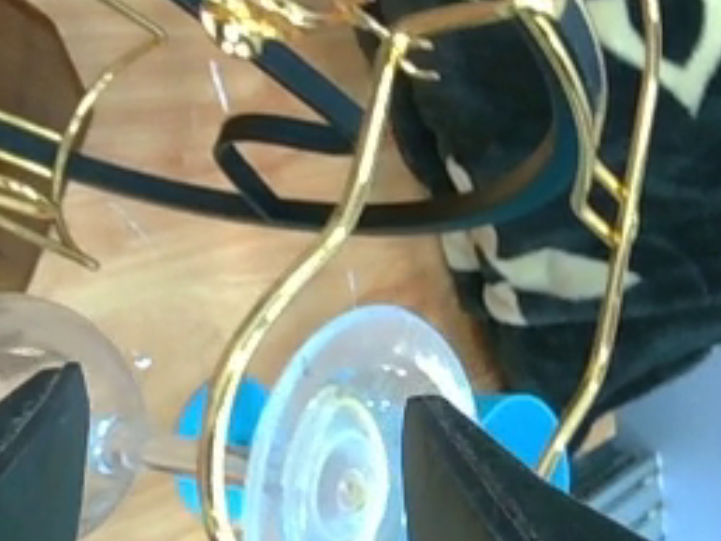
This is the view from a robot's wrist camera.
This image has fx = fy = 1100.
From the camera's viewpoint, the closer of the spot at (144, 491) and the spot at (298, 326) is the spot at (144, 491).
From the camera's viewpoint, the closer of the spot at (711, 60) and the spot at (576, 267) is the spot at (711, 60).
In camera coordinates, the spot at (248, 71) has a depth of 56.4 cm.
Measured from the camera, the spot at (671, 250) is 57.8 cm away.
